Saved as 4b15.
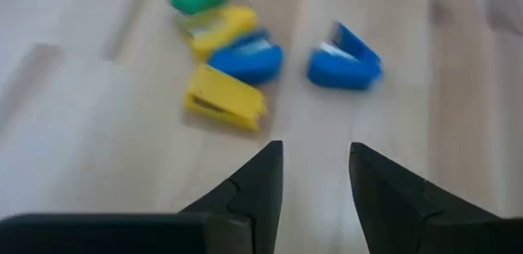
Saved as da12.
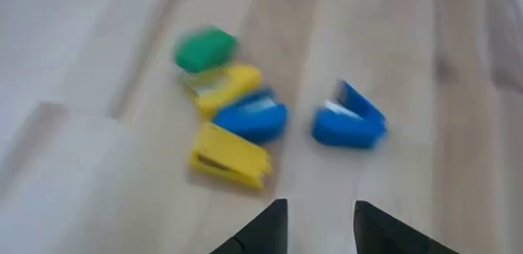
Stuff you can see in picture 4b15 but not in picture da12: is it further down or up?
Down.

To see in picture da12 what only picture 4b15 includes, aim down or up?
Down.

